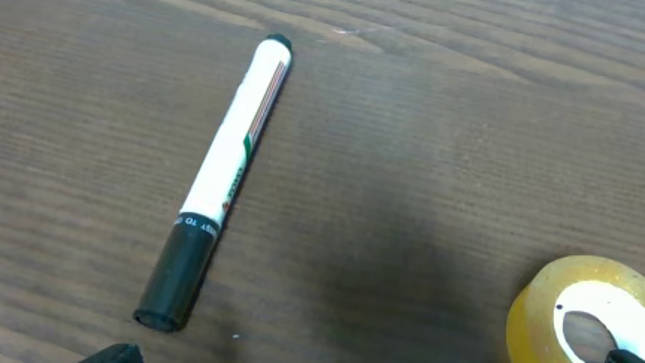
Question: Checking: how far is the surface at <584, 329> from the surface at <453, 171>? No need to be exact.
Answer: 8 cm

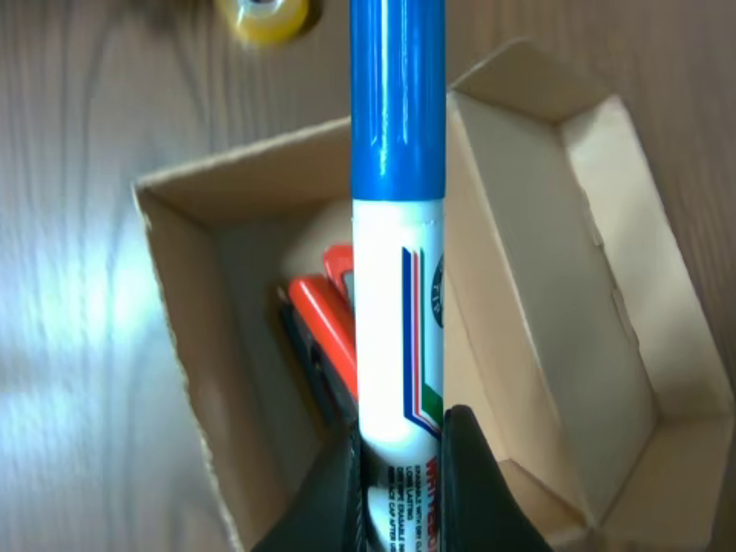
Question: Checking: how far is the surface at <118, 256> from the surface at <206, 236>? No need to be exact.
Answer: 6 cm

